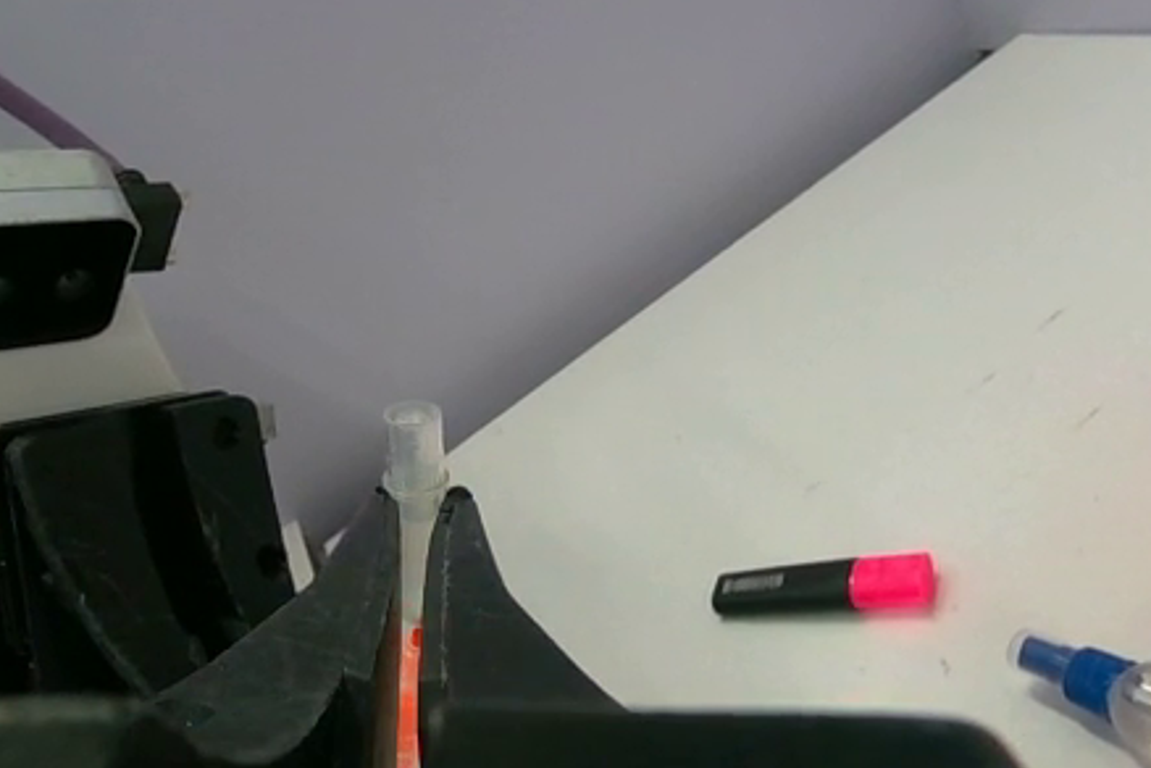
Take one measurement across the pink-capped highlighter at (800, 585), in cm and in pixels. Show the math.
True size ≈ 10.4 cm
Endpoints: (715, 587), (936, 583)
Size in pixels = √((936 - 715)² + (587 - 583)²) = 221 px
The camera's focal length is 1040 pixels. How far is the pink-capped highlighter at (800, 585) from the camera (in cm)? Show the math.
Distance = focal length × true size / size in pixels = 1040 × 10.4 / 221 = 48.9 cm
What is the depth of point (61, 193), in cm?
21.9
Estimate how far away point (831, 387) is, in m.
0.61
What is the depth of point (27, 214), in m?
0.21
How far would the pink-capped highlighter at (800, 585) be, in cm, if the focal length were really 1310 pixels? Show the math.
Distance = focal length × true size / size in pixels = 1310 × 10.4 / 221 = 61.6 cm
